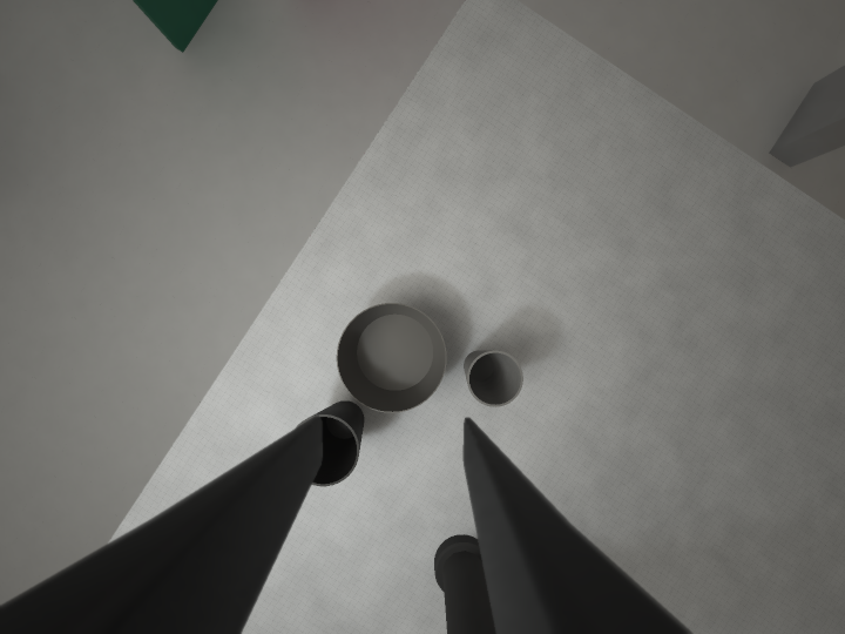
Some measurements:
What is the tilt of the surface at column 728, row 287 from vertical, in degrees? 90
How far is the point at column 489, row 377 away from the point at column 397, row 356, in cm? 15.2
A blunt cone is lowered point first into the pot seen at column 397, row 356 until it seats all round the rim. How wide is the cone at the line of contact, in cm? 14.9
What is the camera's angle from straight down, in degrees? 1
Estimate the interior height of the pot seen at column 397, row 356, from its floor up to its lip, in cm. 6.4
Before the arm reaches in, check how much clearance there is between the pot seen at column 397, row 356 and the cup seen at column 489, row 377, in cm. 2.8
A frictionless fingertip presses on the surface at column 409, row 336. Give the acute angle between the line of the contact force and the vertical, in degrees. 0
